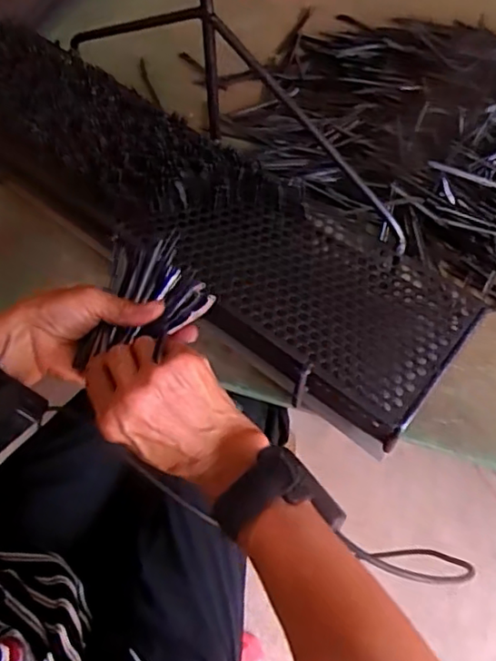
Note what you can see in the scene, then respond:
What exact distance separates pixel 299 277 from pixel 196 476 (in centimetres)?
22.6

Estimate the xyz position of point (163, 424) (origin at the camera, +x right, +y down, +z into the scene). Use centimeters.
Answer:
(-5.0, 5.5, 35.0)

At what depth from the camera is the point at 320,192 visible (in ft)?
2.13

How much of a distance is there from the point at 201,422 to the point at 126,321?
3.97 inches

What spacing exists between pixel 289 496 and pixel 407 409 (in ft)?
0.56

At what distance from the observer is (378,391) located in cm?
46.5

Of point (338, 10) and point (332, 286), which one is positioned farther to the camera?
point (338, 10)

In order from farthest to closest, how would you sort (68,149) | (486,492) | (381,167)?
(486,492), (381,167), (68,149)

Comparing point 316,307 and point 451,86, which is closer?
point 316,307

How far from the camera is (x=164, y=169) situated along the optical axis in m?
0.52

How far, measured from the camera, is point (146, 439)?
0.35 metres

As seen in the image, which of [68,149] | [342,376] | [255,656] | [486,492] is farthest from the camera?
[486,492]

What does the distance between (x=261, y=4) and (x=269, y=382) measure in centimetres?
52.9

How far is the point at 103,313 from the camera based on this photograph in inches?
16.30

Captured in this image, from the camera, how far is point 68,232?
63.0 cm

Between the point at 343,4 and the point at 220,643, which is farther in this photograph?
the point at 343,4

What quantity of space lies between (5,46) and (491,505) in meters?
1.00

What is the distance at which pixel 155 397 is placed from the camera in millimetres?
347

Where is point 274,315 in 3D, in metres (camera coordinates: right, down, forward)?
(0.022, -0.012, 0.499)

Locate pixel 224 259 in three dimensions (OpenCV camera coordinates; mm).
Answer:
(-21, -63, 529)

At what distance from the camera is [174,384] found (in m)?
0.35

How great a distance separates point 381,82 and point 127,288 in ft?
1.44

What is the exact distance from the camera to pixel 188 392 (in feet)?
1.16
